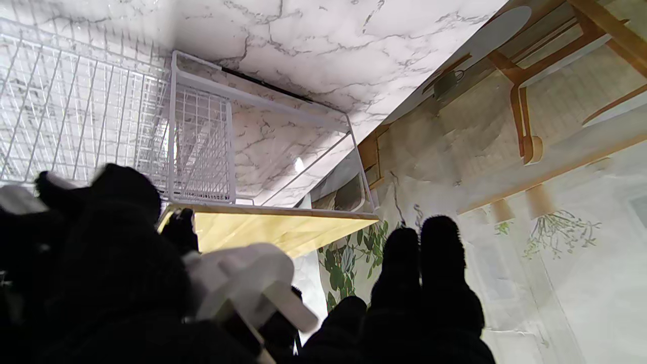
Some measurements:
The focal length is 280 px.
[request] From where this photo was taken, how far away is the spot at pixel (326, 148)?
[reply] 0.530 m
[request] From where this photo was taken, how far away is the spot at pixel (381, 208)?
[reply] 0.752 m
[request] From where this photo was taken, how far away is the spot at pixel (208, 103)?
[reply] 0.314 m
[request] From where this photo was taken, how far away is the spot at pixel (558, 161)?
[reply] 0.431 m
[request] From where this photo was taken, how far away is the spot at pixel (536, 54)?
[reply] 0.498 m
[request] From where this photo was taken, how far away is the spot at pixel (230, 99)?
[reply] 0.328 m
